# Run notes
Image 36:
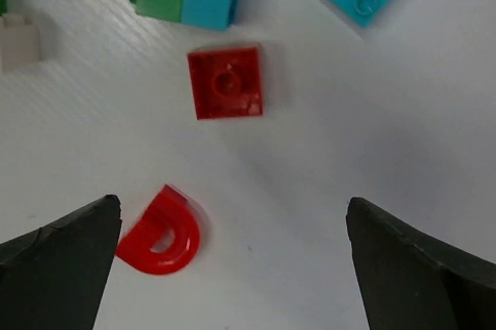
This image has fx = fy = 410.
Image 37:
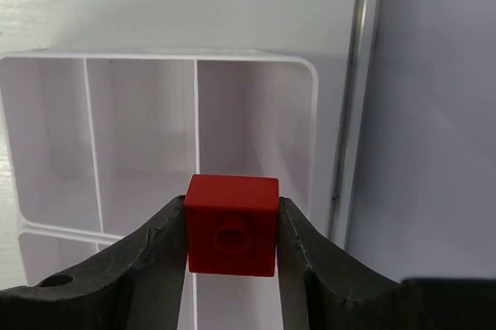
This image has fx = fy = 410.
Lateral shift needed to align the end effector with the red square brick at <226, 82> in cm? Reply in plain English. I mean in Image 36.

The left/right gap between the gripper fingers and the red square brick at <226, 82> measures 0.4 cm to the left.

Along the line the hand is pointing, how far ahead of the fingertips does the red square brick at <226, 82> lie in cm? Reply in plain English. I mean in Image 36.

For the fingertips to be even with the red square brick at <226, 82>, the arm must advance 6.3 cm.

